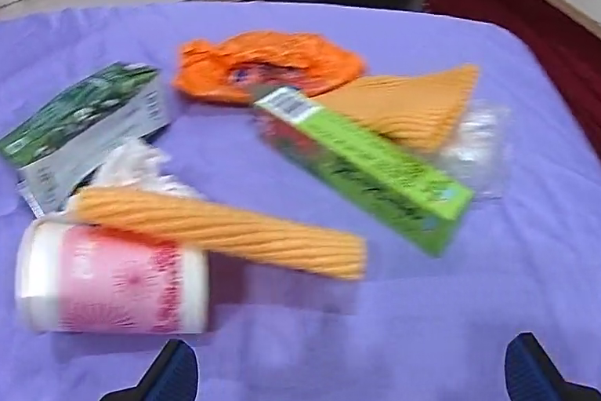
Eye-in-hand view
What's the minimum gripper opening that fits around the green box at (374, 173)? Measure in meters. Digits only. 0.043
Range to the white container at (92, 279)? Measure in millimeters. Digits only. 183
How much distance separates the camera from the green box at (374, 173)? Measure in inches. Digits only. 10.8
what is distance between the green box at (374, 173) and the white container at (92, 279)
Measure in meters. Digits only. 0.163
